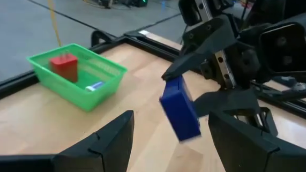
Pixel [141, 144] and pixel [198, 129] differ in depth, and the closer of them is pixel [198, 129].
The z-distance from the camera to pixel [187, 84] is 475 mm.
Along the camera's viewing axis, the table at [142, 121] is 334 mm out.
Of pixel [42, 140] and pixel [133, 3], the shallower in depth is pixel [42, 140].
